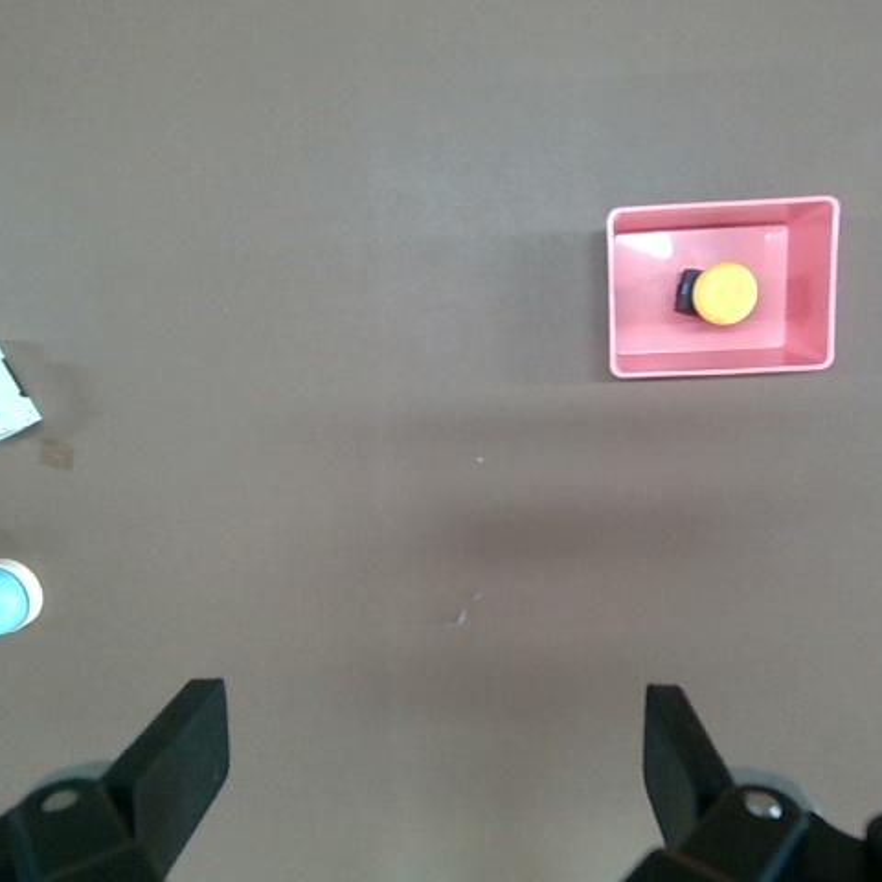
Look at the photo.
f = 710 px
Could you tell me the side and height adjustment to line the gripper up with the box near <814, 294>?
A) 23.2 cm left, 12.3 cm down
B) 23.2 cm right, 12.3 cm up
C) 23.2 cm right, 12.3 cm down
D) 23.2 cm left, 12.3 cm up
B) 23.2 cm right, 12.3 cm up
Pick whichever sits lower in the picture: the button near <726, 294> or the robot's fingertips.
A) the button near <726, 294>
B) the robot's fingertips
B) the robot's fingertips
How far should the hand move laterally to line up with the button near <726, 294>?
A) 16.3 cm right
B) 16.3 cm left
A) 16.3 cm right
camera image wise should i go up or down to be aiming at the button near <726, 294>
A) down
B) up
B) up
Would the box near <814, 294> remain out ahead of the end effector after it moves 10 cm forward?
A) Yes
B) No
A) Yes
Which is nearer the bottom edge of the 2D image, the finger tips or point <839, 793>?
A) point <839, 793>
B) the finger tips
A) point <839, 793>
